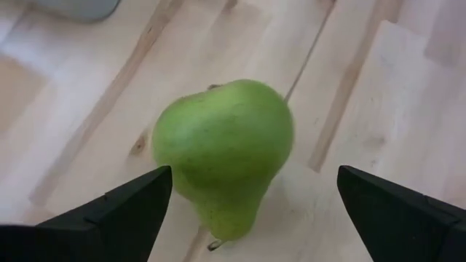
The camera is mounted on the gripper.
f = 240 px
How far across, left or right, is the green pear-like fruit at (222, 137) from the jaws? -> 16 mm left
